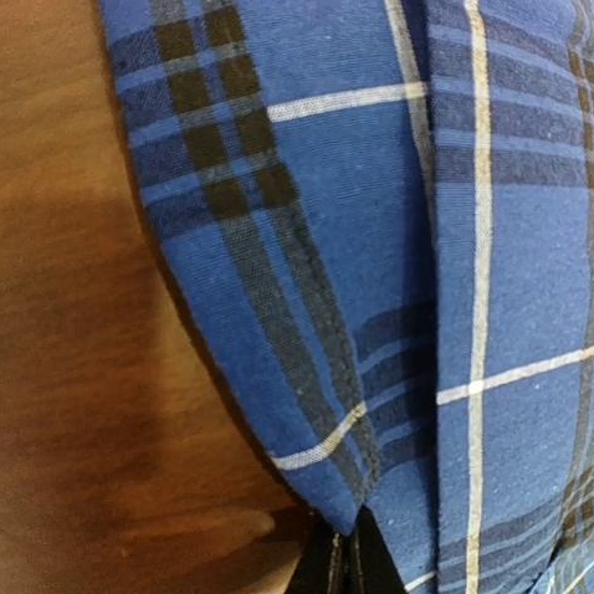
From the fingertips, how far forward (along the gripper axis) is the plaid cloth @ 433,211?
around 2.0 cm
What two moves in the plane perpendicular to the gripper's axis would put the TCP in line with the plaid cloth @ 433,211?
1.7 cm right; 7.1 cm up
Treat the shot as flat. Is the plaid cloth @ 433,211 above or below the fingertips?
above
